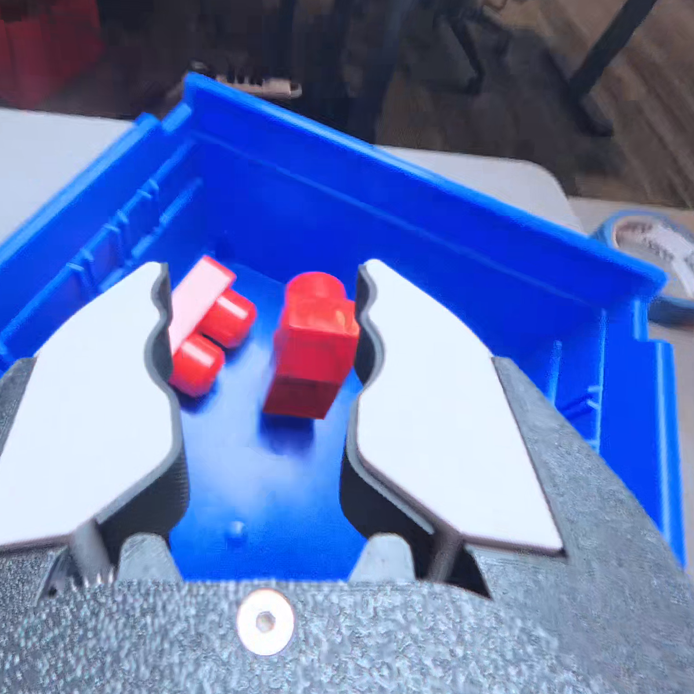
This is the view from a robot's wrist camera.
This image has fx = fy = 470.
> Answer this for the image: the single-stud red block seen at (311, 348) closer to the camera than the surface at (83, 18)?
yes
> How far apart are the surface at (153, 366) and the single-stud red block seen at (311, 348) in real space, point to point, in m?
Just about 0.105m.
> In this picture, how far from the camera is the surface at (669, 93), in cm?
217.3cm.
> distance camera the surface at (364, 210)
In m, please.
Roughly 0.215m from the viewpoint.
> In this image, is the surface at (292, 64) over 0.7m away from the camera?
yes
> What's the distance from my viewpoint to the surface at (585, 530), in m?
The camera is 0.072m from the surface at (585, 530).
